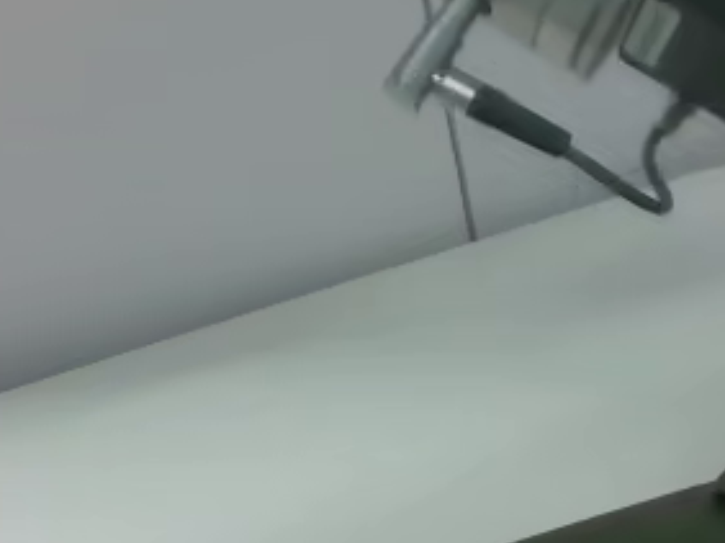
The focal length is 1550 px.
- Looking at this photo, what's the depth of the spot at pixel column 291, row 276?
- 86.4 cm
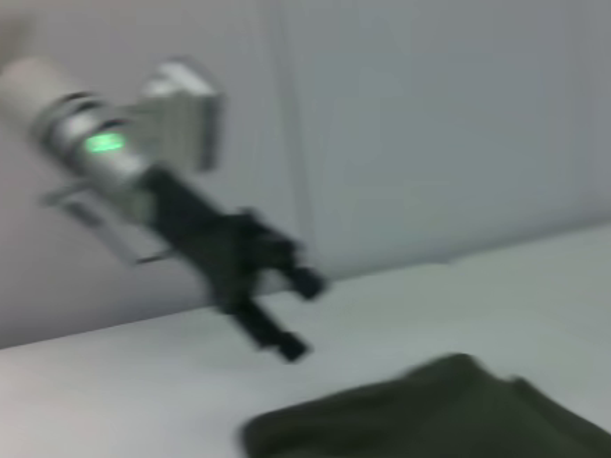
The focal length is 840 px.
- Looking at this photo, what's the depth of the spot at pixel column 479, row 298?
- 86.1 cm
